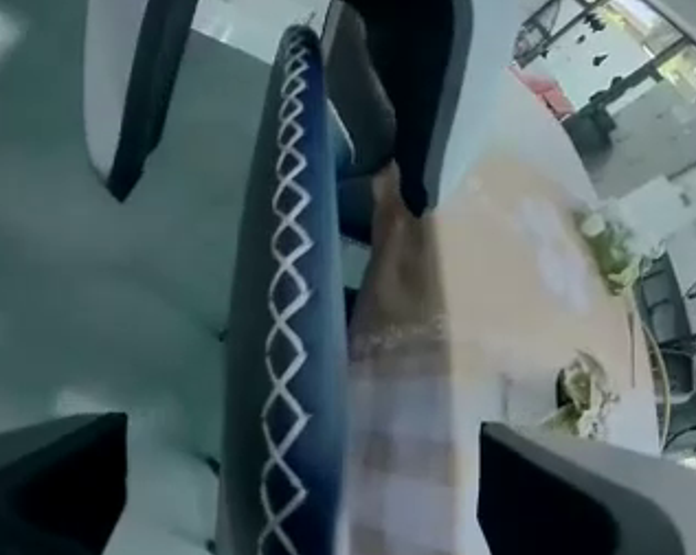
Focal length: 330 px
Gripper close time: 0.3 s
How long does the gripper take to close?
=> 0.3 s
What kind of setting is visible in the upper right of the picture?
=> A bright indoor room with windows
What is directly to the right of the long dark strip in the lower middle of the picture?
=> A blurry brown and white checked area is directly to its right.
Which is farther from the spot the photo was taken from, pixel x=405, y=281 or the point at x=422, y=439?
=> pixel x=405, y=281
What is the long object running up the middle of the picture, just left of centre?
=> A dark blue strip with white criss-cross stitching
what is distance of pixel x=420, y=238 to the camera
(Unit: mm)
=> 296
